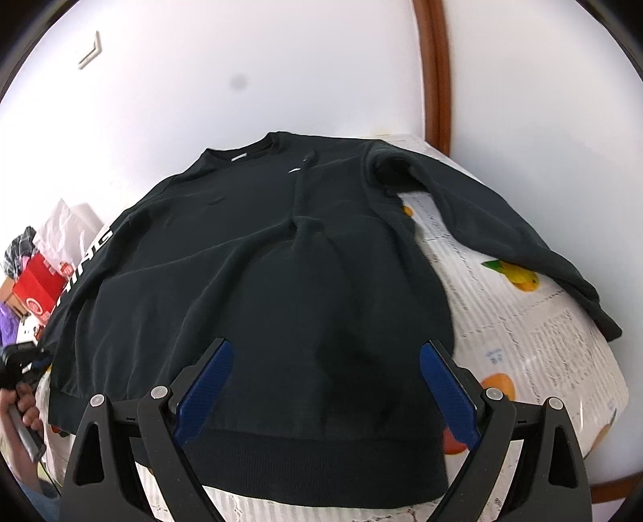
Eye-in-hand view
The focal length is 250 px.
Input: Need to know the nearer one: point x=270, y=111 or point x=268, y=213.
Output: Of point x=270, y=111 and point x=268, y=213, nearest the camera position is point x=268, y=213.
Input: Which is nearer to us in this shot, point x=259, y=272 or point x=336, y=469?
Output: Point x=259, y=272 and point x=336, y=469 differ in depth, and the closer of them is point x=336, y=469.
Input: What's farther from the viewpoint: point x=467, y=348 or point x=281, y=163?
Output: Out of point x=467, y=348 and point x=281, y=163, the one further from the camera is point x=281, y=163.
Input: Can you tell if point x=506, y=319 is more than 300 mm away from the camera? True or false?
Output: False.
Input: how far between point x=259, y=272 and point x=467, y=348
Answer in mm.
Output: In the real scene, point x=259, y=272 and point x=467, y=348 are separated by 207 mm, point to point.
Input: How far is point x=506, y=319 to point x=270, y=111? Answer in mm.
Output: The segment joining point x=506, y=319 and point x=270, y=111 has a length of 630 mm.
